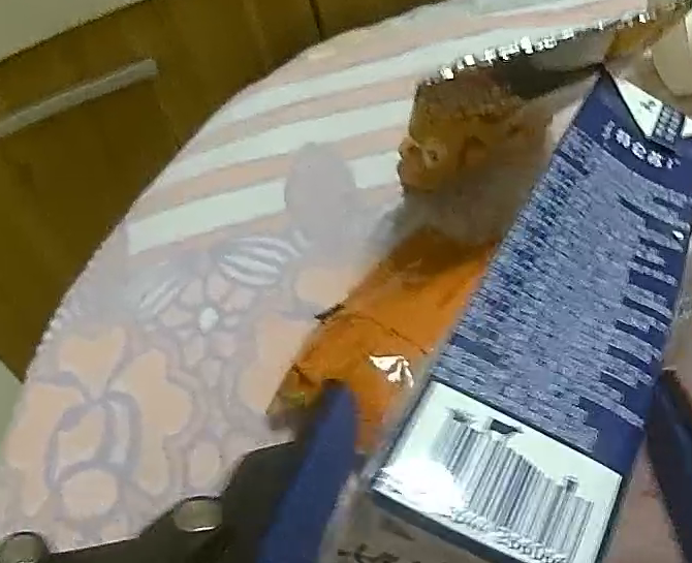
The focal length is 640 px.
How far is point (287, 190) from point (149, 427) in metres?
0.109

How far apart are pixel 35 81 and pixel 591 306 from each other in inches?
15.29

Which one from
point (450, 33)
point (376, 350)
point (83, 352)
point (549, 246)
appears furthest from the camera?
point (450, 33)

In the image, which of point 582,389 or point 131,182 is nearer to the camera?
point 582,389

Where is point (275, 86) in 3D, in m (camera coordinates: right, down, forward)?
(-0.039, -0.097, 0.312)

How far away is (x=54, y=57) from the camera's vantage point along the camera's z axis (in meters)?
0.363

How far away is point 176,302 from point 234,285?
0.024 m

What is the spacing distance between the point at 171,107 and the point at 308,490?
355 mm

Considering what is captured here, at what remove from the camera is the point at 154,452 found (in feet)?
0.621

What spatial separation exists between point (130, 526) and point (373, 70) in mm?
230

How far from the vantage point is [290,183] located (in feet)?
0.845

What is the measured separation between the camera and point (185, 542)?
7.6 cm

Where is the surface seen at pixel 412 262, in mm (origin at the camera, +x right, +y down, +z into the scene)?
(20, -6, 191)

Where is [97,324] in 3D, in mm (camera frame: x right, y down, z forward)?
(-97, 18, 233)

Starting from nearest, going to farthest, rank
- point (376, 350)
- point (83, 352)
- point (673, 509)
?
point (673, 509), point (376, 350), point (83, 352)

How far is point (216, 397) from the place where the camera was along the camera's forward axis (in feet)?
0.649

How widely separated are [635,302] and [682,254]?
2.2 cm

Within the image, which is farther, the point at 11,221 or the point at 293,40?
the point at 11,221

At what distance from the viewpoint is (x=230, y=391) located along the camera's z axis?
0.198m

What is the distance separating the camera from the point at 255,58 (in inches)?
15.04

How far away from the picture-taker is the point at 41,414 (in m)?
0.211

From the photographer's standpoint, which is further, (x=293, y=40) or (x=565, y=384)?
(x=293, y=40)

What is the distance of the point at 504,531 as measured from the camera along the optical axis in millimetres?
86
